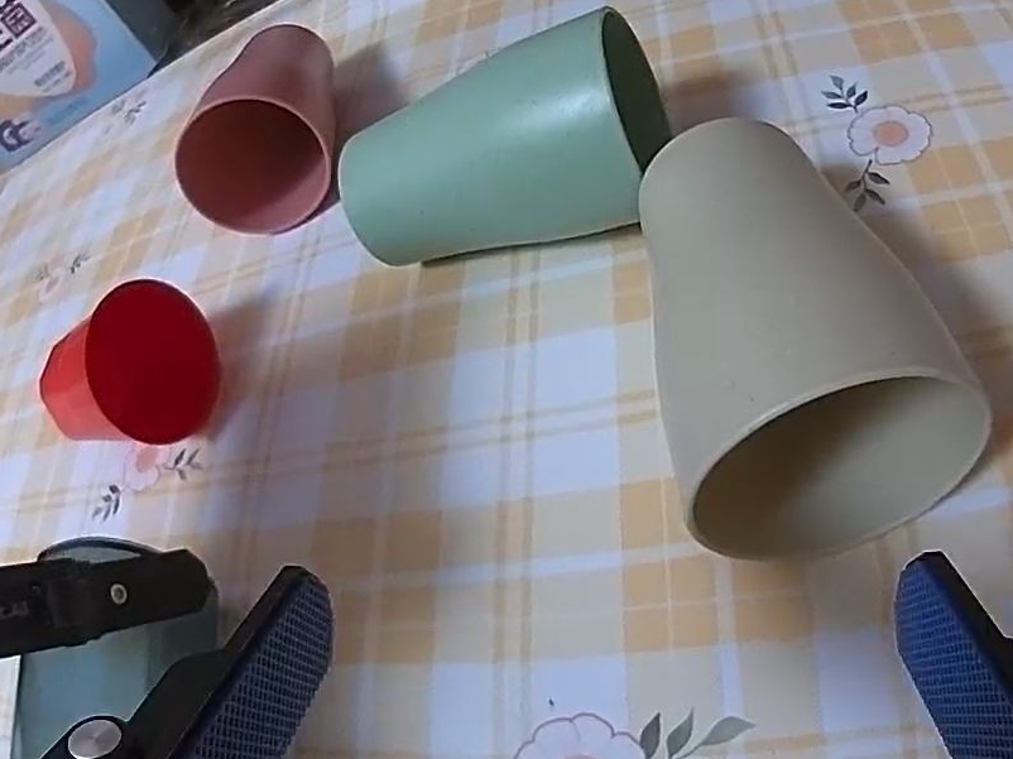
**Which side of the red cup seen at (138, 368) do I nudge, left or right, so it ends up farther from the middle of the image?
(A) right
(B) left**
A

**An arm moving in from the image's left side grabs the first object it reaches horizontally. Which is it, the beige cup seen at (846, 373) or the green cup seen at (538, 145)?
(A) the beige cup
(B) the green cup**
B

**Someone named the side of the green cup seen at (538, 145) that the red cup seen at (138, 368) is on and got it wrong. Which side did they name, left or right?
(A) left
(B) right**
B

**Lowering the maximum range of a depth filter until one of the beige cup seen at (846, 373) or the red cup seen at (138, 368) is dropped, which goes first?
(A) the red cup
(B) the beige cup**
A

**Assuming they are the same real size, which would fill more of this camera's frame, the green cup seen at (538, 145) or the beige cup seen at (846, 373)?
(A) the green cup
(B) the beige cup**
B

